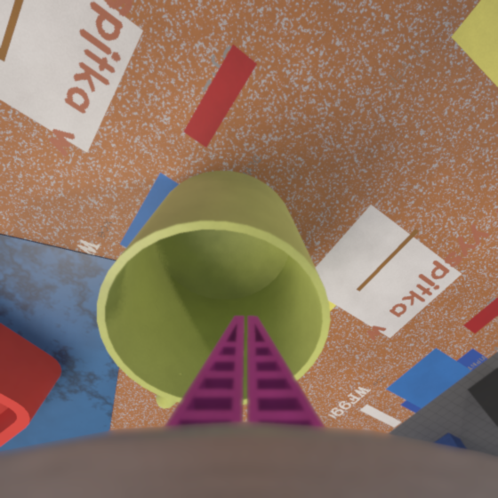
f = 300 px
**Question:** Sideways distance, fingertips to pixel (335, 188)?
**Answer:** 5.4 cm right

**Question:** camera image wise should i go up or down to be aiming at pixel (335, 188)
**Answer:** up

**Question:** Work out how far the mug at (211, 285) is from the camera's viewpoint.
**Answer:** 20.5 cm

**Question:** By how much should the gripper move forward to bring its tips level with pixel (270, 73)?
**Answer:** 11.0 cm

